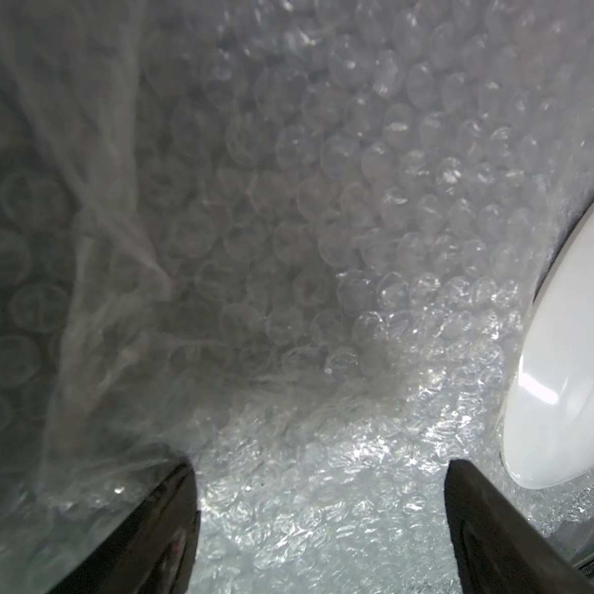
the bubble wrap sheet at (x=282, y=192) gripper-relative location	1.0 cm left / 7.3 cm up / 1.9 cm forward
